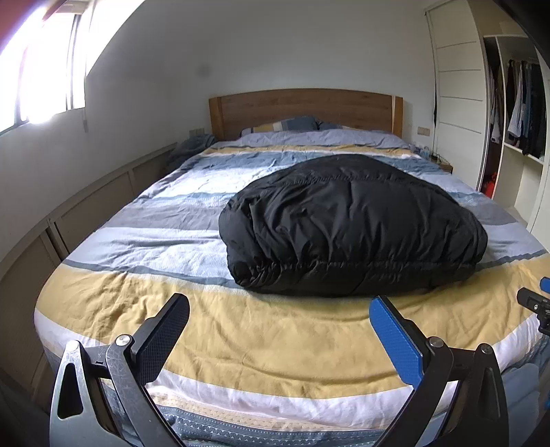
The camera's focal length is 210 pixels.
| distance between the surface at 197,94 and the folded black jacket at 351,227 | 213.8 cm. |
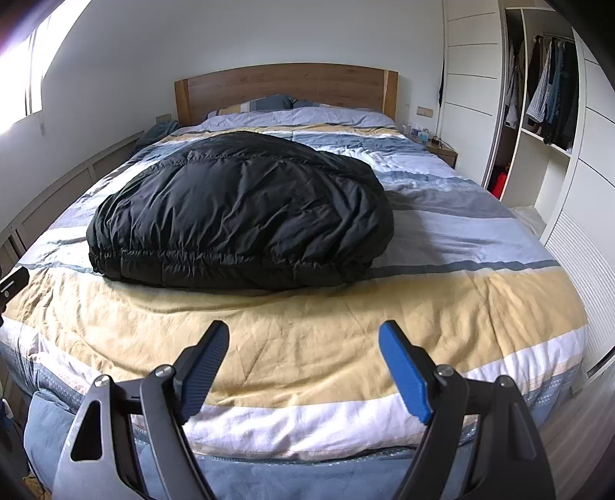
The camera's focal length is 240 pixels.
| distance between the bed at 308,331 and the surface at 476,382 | 23.5 cm. |
